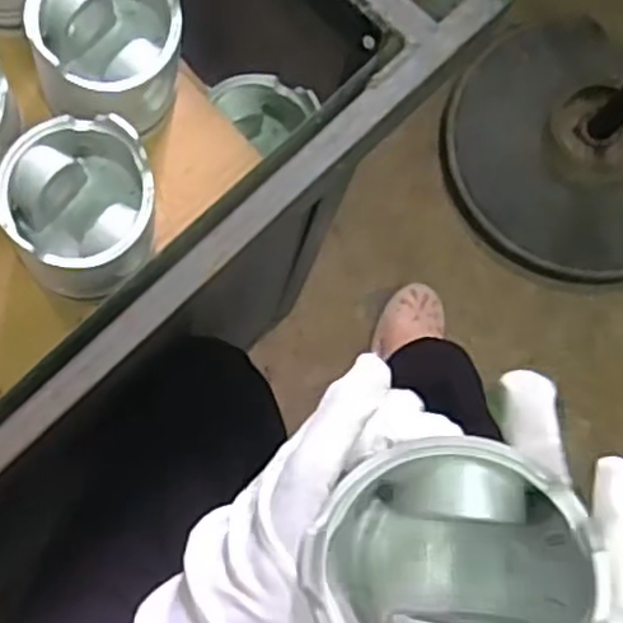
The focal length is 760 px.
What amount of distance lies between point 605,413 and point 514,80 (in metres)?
0.502

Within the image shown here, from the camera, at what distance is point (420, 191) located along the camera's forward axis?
122.4cm

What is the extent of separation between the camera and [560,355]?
118.1 centimetres

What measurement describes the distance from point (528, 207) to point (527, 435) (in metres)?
0.942

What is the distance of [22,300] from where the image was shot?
496 mm

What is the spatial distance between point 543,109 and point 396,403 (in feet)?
3.352

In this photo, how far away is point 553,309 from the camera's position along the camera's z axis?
1.200 m

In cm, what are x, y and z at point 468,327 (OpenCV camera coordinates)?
(21.7, 3.3, 117.5)

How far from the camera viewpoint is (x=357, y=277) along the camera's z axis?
3.862 feet

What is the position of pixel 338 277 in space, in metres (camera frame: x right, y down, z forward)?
(0.032, -0.042, 1.179)

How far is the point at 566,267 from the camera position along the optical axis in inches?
47.87

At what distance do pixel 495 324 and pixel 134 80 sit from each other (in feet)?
2.653

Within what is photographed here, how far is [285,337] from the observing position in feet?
3.746

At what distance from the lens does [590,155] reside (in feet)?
4.021

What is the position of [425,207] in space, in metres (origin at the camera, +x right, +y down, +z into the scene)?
(0.156, -0.142, 1.218)

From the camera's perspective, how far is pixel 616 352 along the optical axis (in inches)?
47.17
